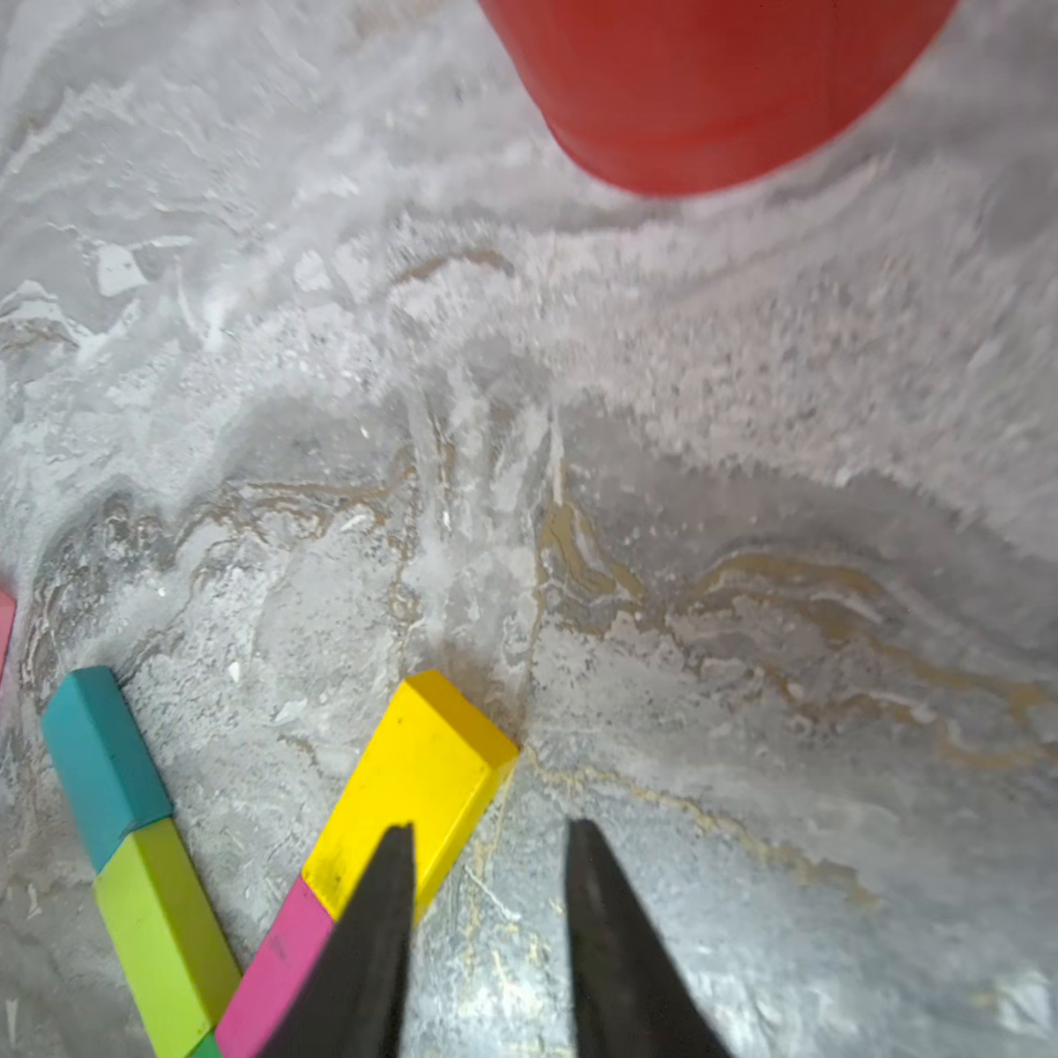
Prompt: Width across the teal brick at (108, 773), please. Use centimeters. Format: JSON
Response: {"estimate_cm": 3.3}

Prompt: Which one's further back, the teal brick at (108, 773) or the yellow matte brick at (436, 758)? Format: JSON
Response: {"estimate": "teal brick"}

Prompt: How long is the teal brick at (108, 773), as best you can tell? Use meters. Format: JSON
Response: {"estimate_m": 0.058}

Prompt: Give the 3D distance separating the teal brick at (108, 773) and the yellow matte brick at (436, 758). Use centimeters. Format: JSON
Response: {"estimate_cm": 13.5}

